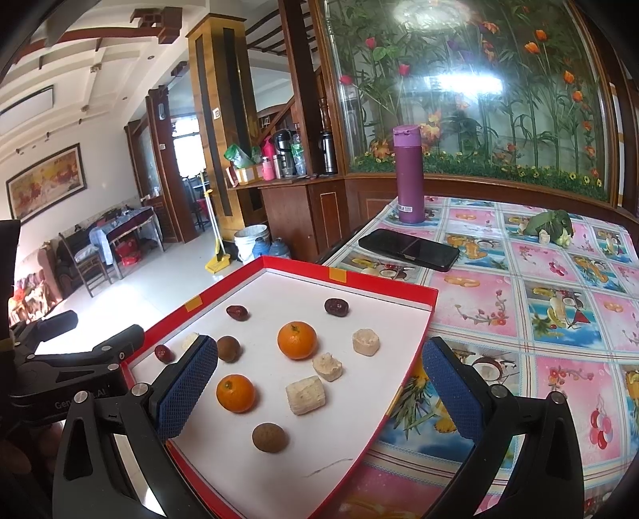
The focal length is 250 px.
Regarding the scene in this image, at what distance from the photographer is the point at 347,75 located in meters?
1.195

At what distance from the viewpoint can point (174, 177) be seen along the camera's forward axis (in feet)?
9.874

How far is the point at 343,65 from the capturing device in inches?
46.14

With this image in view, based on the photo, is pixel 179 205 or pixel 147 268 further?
pixel 179 205

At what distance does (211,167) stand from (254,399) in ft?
7.646

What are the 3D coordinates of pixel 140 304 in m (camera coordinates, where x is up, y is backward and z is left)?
(-0.367, -1.897, 1.700)

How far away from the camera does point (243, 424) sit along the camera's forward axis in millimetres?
155

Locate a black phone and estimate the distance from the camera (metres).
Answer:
(410, 248), 0.382 metres

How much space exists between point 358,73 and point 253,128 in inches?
45.10

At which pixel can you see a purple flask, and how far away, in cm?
[408,175], 48.0 cm

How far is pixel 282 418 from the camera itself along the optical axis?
0.525 ft

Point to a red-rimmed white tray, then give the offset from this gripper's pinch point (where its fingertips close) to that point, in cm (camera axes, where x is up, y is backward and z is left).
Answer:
(434, 298), offset (0.4, -10.2, -11.9)

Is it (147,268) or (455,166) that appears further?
(147,268)

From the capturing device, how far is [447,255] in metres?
0.353

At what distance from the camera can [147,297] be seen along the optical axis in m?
2.011

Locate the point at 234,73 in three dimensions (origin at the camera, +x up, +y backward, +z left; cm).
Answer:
(176.2, -162.6, 75.6)

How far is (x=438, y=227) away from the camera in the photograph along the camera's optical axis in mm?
482

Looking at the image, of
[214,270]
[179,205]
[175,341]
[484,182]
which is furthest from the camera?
[179,205]

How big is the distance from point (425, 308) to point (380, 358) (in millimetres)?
82

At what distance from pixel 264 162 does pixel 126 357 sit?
182.7cm

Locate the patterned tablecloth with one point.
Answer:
[558, 319]

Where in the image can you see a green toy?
(550, 224)
